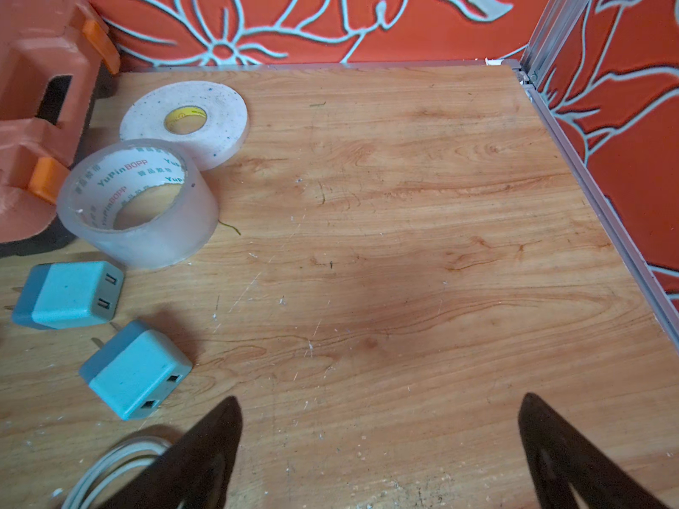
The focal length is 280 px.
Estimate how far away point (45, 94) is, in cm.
27.3
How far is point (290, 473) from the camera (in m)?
0.189
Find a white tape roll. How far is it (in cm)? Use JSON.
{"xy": [186, 121], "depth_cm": 31.3}
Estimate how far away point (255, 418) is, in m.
0.200
